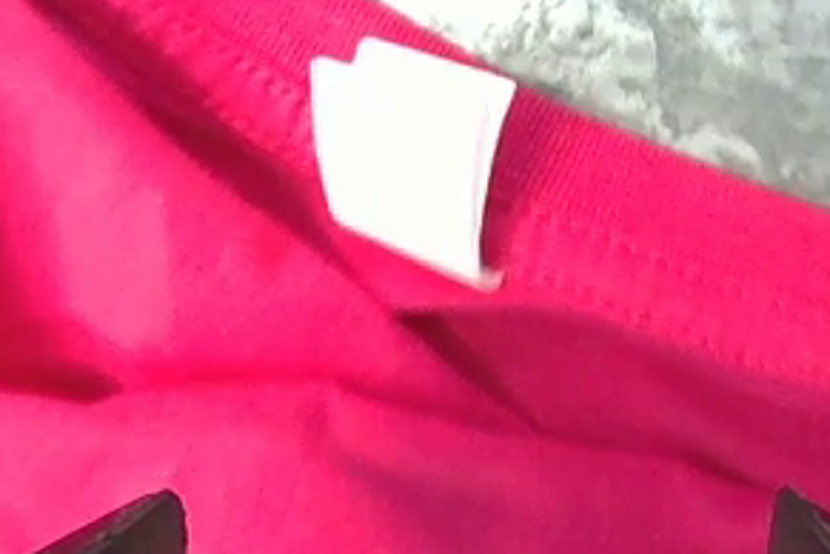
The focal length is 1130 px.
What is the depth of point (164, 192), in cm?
16.2
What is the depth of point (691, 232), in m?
0.16
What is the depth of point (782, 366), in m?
0.16
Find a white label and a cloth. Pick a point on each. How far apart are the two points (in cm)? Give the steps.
White label: pixel (409, 121), depth ≈ 15.1 cm
Cloth: pixel (4, 272), depth ≈ 17.0 cm
Difference across the image ≈ 6.6 cm
Depth difference = 17.0 - 15.1 = 1.9 cm
Distance = √(difference across the image² + depth difference²) = √(6.6² + 1.9²) = 6.9 cm
